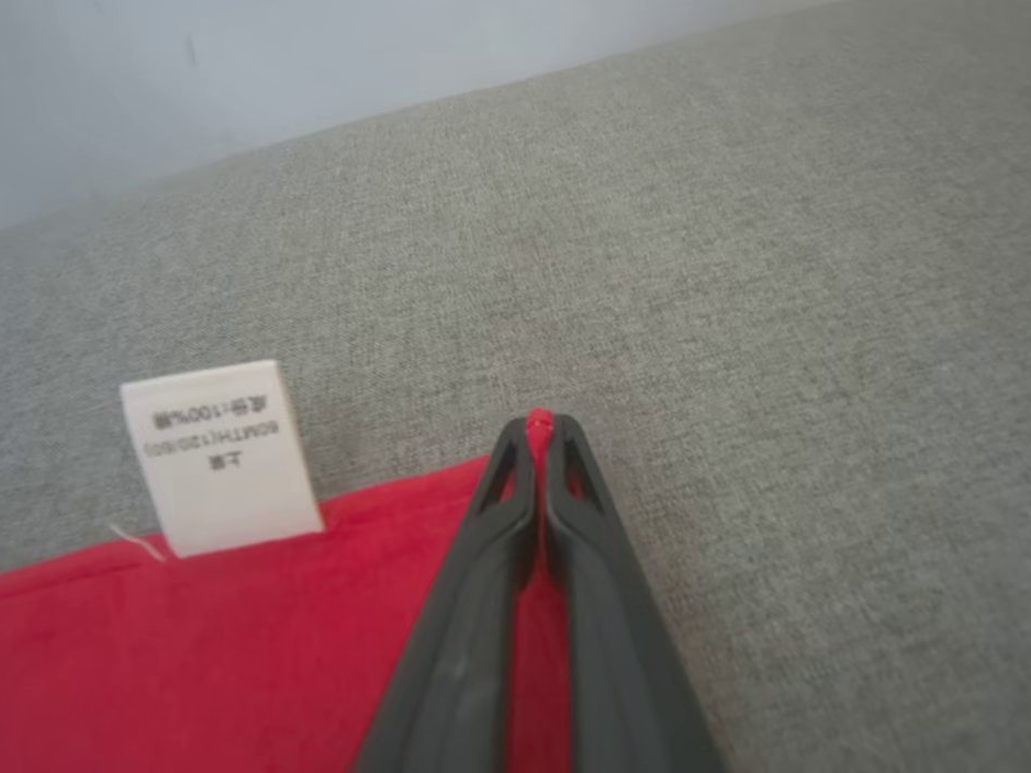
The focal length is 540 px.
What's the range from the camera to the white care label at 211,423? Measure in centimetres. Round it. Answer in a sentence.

The distance from the camera to the white care label at 211,423 is 8 cm.

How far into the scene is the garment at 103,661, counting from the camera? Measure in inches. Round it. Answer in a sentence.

Relative to the camera, the garment at 103,661 sits at a depth of 3 in.

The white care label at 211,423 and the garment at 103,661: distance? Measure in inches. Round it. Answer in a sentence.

A string stretched from the white care label at 211,423 to the garment at 103,661 would measure 2 in.

